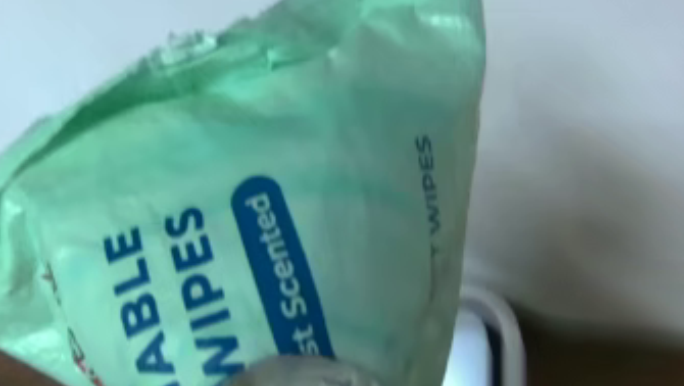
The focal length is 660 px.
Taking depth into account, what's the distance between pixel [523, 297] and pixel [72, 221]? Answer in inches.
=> About 12.3 in
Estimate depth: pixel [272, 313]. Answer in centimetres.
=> About 7.5 cm
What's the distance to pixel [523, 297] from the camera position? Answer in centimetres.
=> About 35.9 cm
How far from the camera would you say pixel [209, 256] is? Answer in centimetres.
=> About 7.7 cm
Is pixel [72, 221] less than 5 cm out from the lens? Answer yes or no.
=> No
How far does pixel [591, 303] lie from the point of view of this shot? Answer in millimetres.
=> About 348 mm
